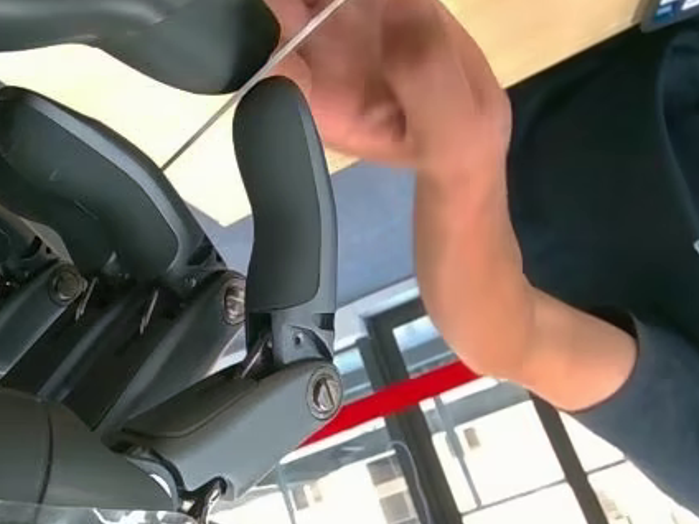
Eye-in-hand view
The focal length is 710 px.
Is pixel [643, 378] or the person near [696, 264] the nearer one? Pixel [643, 378].
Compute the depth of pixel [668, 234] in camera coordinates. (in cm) 65.0 cm.
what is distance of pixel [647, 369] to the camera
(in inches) 21.7 in.
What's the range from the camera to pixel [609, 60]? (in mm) 698 mm.
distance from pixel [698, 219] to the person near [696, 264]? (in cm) 4.1 cm.
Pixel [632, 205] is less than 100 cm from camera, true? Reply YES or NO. YES.
